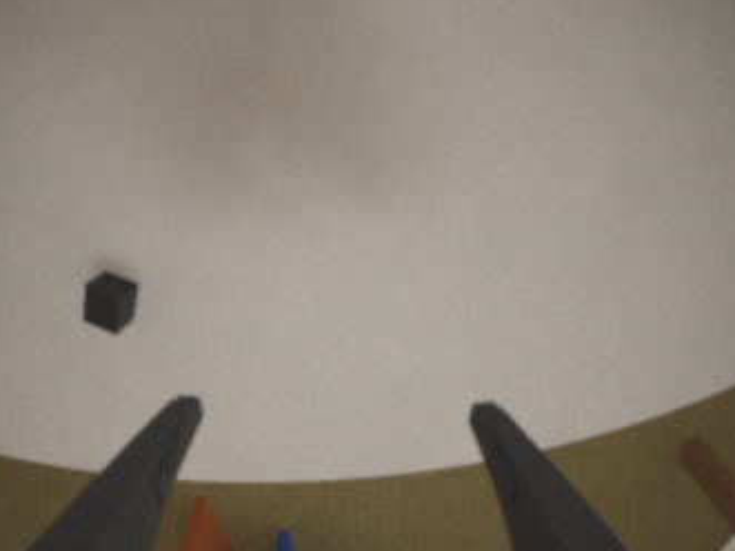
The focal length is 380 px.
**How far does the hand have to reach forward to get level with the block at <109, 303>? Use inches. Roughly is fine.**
Roughly 3 in.

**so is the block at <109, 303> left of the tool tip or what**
Yes.

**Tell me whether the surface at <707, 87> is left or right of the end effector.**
Right.

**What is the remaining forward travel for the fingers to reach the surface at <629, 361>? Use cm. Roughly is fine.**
Roughly 11 cm.

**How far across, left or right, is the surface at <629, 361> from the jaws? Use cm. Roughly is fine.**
Right 22 cm.

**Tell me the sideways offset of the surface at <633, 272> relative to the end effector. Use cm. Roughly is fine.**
Right 20 cm.

